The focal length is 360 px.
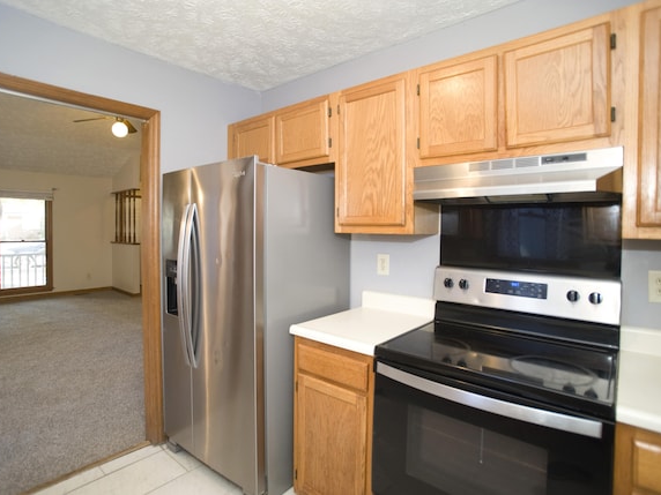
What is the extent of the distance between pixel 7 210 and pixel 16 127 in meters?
2.52

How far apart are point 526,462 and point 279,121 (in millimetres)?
2094

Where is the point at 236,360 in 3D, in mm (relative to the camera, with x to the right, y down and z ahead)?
(-483, 578, 1825)

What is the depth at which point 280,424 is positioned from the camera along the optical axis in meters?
1.87

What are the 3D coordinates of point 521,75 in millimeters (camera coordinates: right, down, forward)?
(759, -686, 1471)

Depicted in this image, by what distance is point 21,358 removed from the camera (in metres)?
3.76

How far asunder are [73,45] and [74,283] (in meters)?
6.71

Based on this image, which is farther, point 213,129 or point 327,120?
point 213,129

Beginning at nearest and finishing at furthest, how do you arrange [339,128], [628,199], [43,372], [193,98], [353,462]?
[628,199] < [353,462] < [339,128] < [193,98] < [43,372]

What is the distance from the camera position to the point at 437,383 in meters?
1.33

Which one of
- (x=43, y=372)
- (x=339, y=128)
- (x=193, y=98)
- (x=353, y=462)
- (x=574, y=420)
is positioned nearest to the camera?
(x=574, y=420)

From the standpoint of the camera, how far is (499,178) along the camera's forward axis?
1463 millimetres

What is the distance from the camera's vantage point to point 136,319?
5.43 metres

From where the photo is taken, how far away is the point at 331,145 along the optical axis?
204cm

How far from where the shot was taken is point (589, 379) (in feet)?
4.00

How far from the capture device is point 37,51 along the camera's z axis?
5.97ft

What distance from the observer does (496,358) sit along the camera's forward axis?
1.41 m

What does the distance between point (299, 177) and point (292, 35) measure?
82 centimetres

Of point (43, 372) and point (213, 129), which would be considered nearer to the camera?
point (213, 129)

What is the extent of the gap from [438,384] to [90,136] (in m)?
6.32

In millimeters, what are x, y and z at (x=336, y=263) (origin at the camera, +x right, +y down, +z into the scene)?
(36, 100, 2246)

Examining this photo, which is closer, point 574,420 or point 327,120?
point 574,420

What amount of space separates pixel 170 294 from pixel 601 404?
82.9 inches
